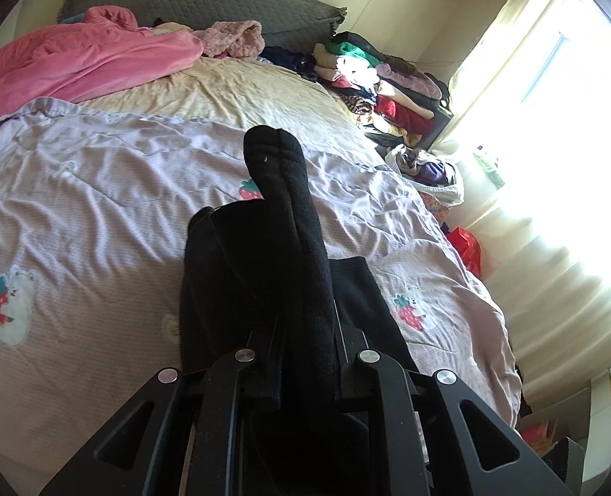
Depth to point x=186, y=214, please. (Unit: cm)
29.7 centimetres
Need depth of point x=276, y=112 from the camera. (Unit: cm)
70.5 centimetres
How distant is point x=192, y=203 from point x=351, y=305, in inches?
9.6 inches
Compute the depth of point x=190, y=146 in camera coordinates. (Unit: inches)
14.7 inches
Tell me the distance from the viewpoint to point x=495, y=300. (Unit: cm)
123.6 centimetres
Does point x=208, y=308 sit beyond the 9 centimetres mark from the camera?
yes
